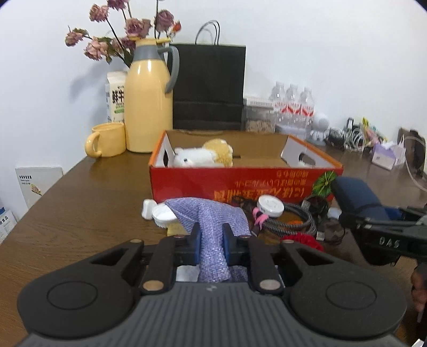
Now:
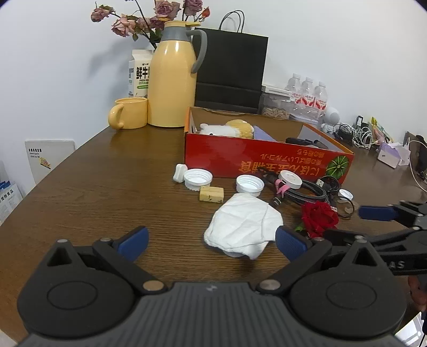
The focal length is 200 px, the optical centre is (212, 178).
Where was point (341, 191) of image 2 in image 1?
[330, 210]
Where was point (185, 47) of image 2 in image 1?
[158, 67]
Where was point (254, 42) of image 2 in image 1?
[231, 54]
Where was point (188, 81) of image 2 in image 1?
[162, 102]
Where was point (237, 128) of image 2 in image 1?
[213, 151]
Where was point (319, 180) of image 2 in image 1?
[305, 201]
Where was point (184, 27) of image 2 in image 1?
[155, 45]
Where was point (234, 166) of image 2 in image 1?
[207, 197]
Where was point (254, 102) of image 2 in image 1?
[237, 116]
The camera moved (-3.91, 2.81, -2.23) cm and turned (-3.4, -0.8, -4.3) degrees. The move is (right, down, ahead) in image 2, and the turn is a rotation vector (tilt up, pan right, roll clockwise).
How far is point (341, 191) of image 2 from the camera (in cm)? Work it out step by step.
Match in image 1: (330, 210)
Lens distortion: too large to triangulate
Depth by eye ≈ 30.8 cm
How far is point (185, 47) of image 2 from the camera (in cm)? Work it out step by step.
Match in image 1: (158, 67)
Lens distortion: too large to triangulate
Depth by eye ≈ 44.6 cm
